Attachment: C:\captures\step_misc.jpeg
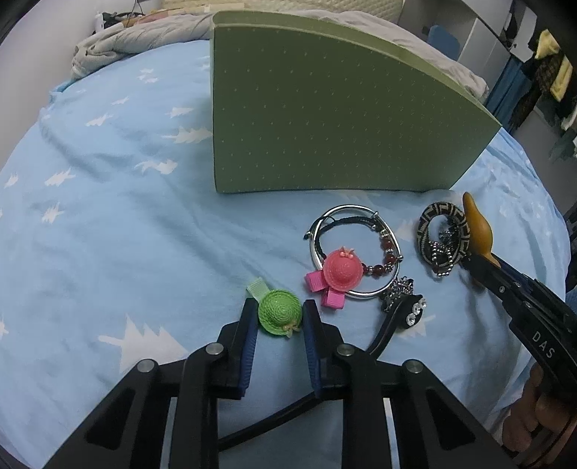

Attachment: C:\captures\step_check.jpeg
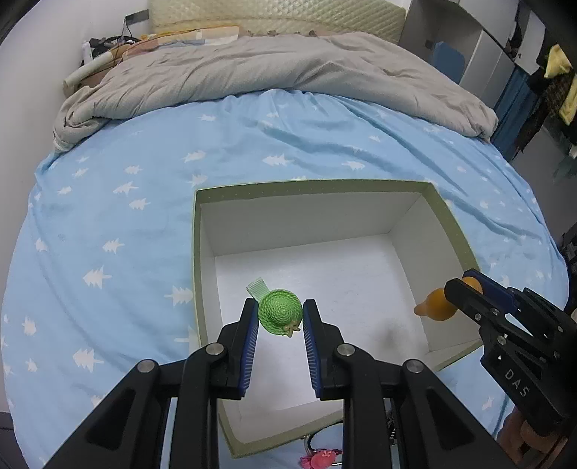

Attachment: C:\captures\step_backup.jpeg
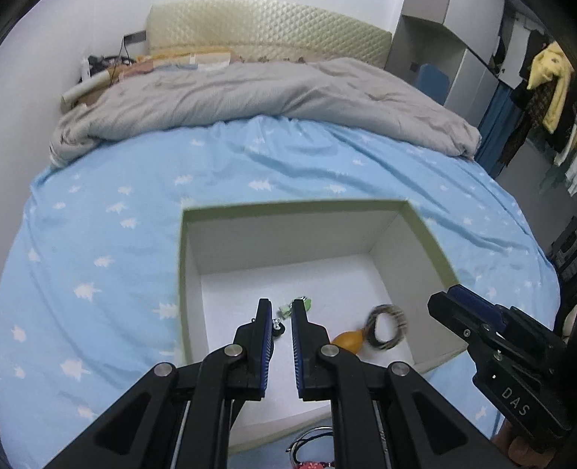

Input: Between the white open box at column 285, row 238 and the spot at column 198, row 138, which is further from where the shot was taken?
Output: The spot at column 198, row 138.
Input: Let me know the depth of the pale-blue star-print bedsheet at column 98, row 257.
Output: Roughly 23.8 cm.
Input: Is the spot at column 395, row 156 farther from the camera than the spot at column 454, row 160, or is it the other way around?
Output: The spot at column 454, row 160.
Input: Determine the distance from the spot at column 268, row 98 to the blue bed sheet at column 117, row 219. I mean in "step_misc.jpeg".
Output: Roughly 12.8 cm.
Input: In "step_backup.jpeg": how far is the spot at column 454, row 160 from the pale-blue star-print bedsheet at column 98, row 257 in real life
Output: Roughly 107.1 cm.
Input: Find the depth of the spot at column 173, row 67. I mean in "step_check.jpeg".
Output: Roughly 46.2 cm.
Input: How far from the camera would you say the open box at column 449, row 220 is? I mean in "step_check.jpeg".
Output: Roughly 20.1 cm.
